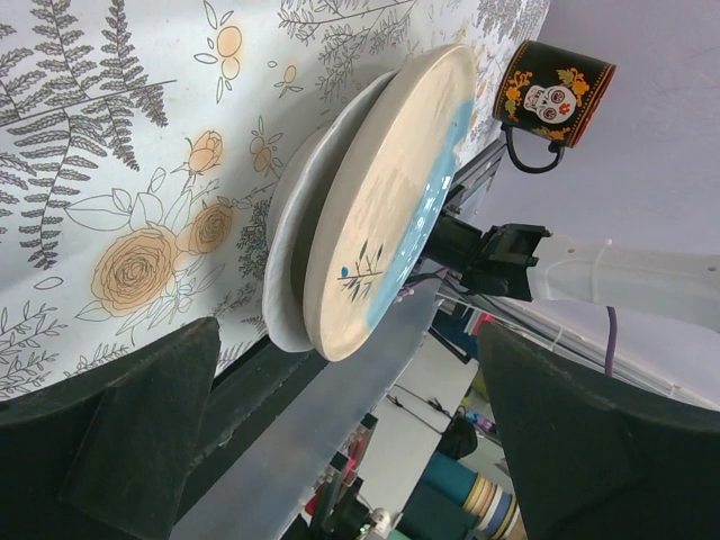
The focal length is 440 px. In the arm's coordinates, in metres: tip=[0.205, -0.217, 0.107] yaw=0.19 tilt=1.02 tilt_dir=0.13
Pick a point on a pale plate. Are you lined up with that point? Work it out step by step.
Pale plate: at (394, 179)
Where the gripper would land if lowered vertically: (155, 221)
Error right in the image ≈ 0.113 m
Error up in the image ≈ -0.037 m (as if seen from straight overhead; perspective puts the point's pixel above the landing spot)
Image right, in the arm's axes = (cos(yaw), sin(yaw)) = (cos(0.19), sin(0.19)) = (0.982, 0.189)
Image up, in the arm's axes = (-sin(yaw), cos(yaw)) = (-0.189, 0.982)
Move = error right · image right + error up · image up = 0.113 · (0.982, 0.189) + (-0.037) · (-0.189, 0.982) = (0.118, -0.015) m
Goal = tip + move = (0.205, -0.217) + (0.118, -0.015) = (0.323, -0.232) m
Length of the move = √(0.118² + (-0.015)²) = 0.119 m
Lined up (within 0.02 m)? 0.119 ≥ 0.02, so no
